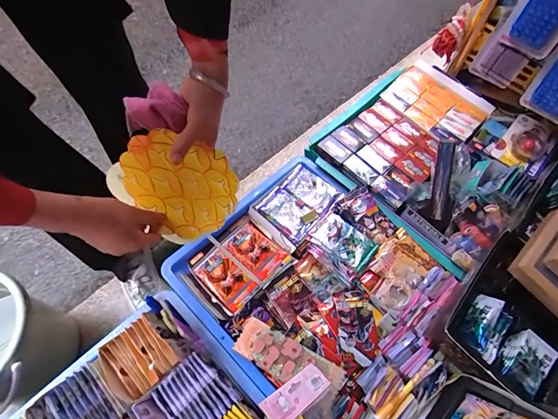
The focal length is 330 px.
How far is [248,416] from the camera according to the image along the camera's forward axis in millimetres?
477

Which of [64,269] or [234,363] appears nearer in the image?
[234,363]

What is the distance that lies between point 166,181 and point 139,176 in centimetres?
3.7

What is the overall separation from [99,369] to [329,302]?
14.36 inches

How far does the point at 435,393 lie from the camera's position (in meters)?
0.47

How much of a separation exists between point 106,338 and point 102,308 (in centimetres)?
33.2

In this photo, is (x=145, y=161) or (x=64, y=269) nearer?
(x=145, y=161)

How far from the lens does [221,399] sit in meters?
0.50

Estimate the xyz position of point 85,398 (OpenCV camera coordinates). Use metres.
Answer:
(-0.278, 0.274, 0.512)

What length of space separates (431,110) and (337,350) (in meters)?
0.57

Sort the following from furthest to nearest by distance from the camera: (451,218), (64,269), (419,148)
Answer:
(64,269) → (419,148) → (451,218)

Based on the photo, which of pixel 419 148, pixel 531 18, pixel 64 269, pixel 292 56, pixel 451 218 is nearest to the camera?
pixel 531 18

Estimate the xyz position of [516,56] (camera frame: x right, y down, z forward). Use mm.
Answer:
(452, -292, 579)

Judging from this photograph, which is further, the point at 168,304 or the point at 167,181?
the point at 168,304

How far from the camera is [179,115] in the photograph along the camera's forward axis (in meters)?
0.44

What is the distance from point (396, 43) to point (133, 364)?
1.37m

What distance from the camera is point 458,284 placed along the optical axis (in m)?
0.55

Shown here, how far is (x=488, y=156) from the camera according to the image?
675 mm

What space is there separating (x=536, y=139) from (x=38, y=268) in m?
1.23

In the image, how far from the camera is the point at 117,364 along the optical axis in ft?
1.72

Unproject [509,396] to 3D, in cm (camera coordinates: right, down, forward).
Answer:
(31.6, 25.6, 41.8)

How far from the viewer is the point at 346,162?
0.68 m

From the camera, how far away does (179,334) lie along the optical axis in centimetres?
54.2
